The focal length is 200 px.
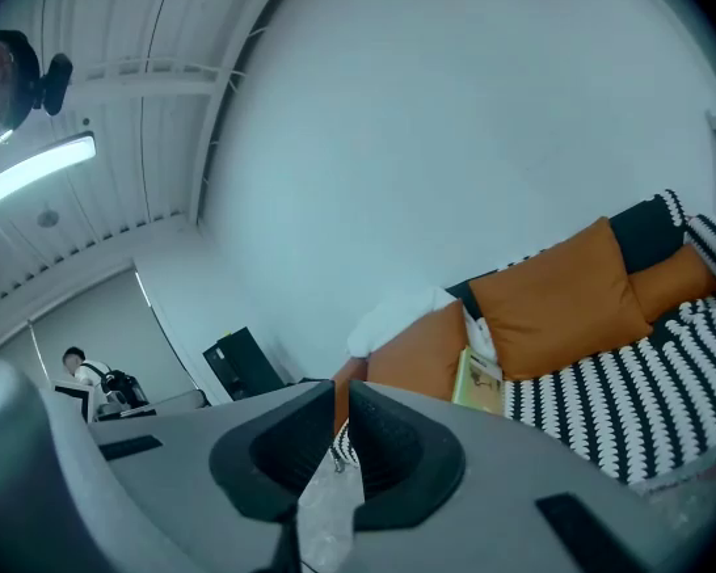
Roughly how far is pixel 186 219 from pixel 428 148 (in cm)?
308.5

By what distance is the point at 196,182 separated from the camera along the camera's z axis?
166.3 centimetres

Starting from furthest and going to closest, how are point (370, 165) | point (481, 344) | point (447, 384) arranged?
point (370, 165) → point (481, 344) → point (447, 384)

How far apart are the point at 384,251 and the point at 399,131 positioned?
1.795ft

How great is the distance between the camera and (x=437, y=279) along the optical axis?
89.5 cm

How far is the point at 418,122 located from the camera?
2.109ft

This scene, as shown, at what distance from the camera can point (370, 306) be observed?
1187mm

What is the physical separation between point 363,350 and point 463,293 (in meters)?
0.533

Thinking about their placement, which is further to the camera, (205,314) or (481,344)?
(205,314)

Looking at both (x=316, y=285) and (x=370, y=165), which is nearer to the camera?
(x=370, y=165)

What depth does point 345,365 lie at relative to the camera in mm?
1024

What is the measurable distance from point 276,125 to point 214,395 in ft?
9.045

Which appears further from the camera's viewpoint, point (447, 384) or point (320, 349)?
point (320, 349)

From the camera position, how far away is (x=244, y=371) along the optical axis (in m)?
1.604

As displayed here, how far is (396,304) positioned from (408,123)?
0.811m

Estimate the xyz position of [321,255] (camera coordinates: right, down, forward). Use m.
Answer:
(-0.228, -0.201, 1.234)

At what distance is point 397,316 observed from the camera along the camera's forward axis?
35.85 inches

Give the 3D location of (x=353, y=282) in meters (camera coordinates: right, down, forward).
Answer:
(-0.027, -0.024, 1.183)

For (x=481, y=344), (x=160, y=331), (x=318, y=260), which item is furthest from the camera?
(x=160, y=331)

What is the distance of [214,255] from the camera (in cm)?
227.0

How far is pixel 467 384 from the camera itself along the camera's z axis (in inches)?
19.90

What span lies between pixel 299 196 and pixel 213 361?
68.26 inches

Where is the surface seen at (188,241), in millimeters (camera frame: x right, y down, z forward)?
(-2287, -606, 2101)
